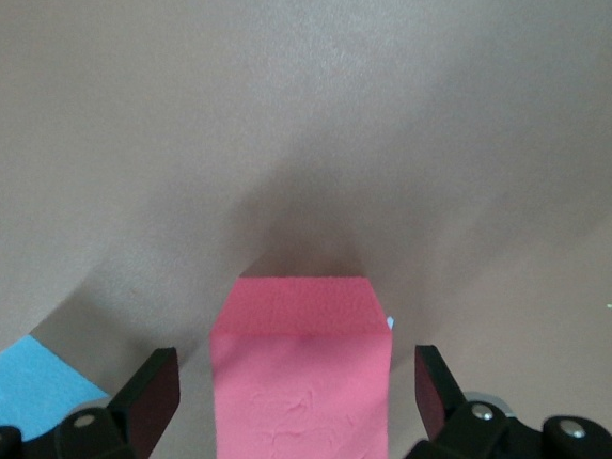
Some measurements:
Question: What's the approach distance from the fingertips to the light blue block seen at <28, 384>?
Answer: about 0.3 in

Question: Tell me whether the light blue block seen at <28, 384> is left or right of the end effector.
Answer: left

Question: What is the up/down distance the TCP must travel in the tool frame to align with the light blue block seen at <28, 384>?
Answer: 0.7 in down

